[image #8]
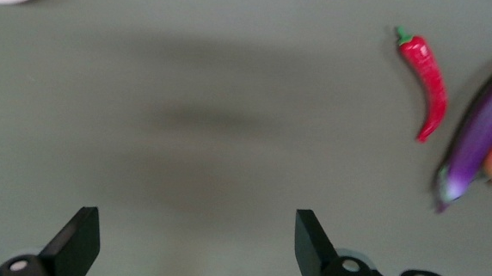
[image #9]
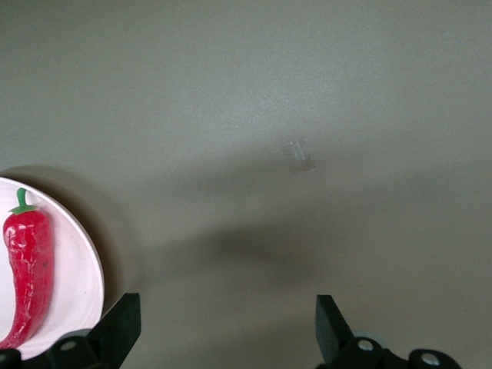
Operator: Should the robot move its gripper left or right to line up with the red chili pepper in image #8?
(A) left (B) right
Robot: (B)
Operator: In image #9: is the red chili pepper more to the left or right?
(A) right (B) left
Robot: (B)
